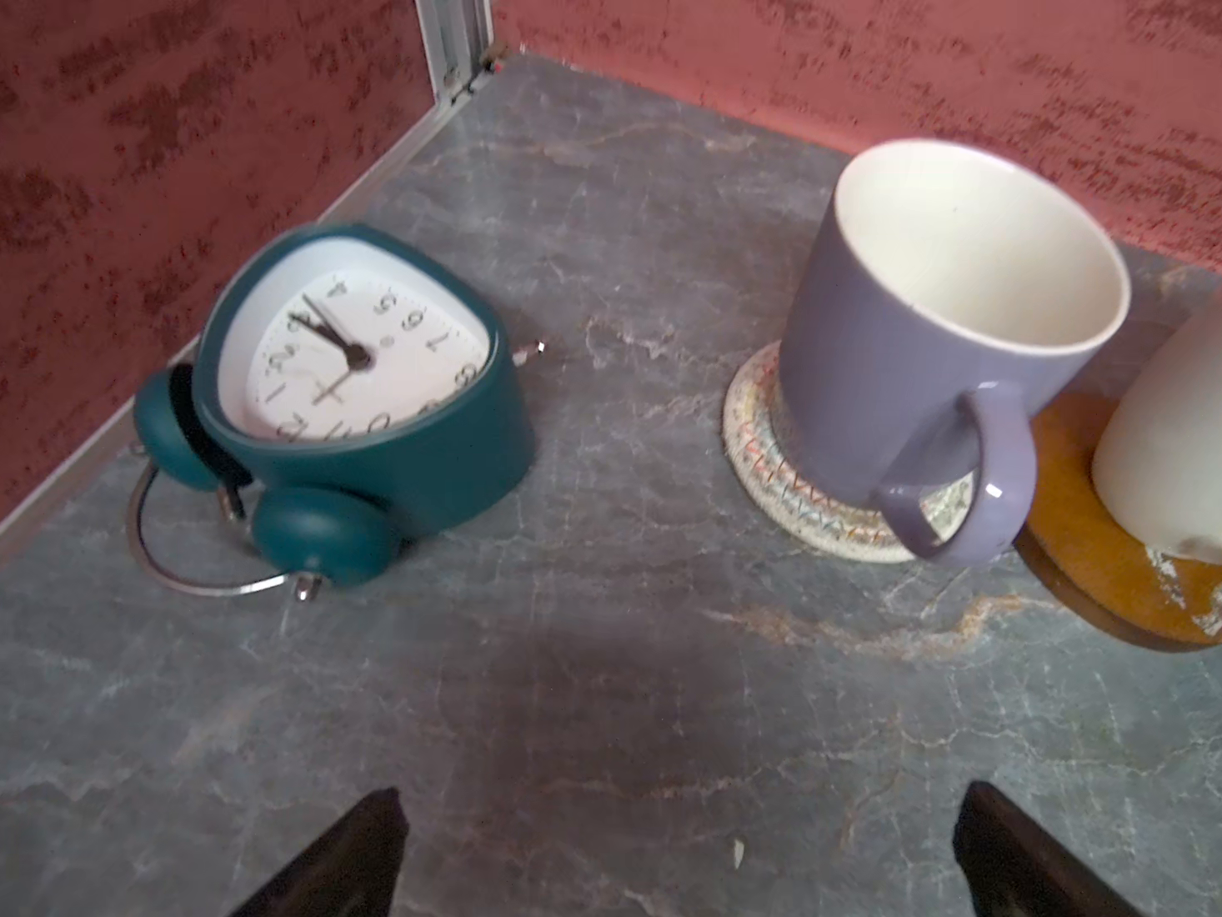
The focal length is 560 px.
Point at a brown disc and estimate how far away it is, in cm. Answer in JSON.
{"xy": [1166, 602], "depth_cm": 20.6}
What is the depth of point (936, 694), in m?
0.189
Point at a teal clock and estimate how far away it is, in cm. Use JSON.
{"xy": [344, 393], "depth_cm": 16.5}
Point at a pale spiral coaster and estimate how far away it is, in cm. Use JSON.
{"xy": [849, 533], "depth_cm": 20.8}
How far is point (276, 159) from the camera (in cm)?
29.4
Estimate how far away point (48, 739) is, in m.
0.150
